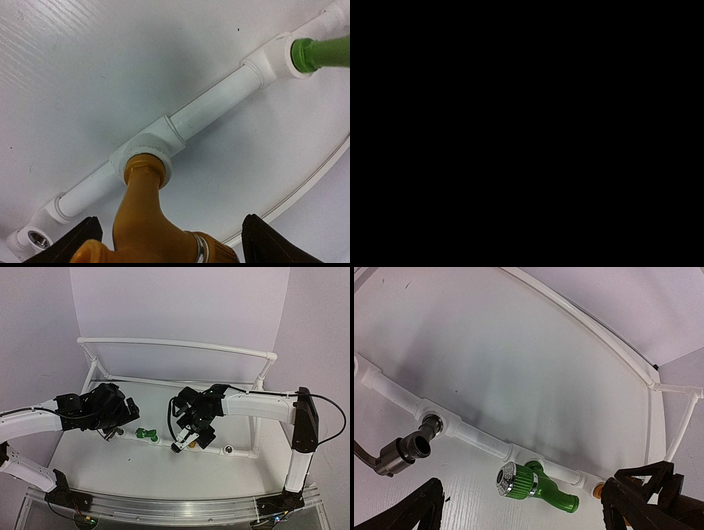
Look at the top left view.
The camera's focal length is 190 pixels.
**To center the white pipe located at (213, 101) on the gripper's axis, what sideways and vertical motion is required in centimeters? No need to be exact. Write numbers in words.**
Right by three centimetres and up by four centimetres

**How far are the tips of the gripper jaws from the brass-gold faucet located at (145, 213) in centimeters? No need to be exact. Write numbers in words.**
Two centimetres

**Advance the TCP 17 centimetres along its approach direction: would it remain short of the white pipe located at (213, 101)?**
No

